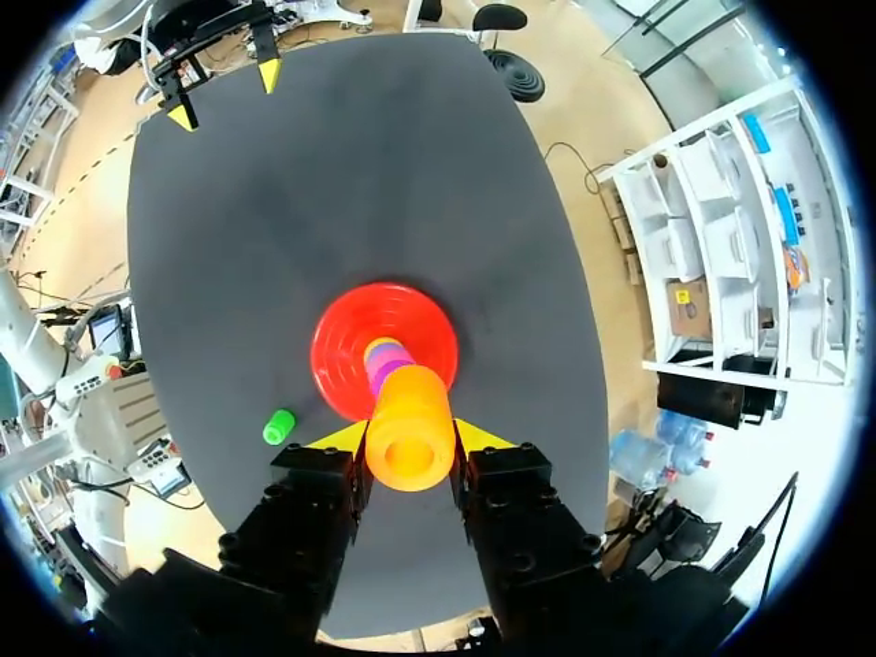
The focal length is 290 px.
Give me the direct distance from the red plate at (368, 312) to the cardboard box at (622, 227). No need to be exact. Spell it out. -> One hundred sixty-four centimetres.
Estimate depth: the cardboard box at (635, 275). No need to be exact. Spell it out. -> One hundred thirty-one centimetres.
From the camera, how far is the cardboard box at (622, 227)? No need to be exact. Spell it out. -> One hundred thirty-one centimetres.
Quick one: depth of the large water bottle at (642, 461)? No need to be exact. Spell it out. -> One hundred three centimetres.
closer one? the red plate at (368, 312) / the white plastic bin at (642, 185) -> The red plate.
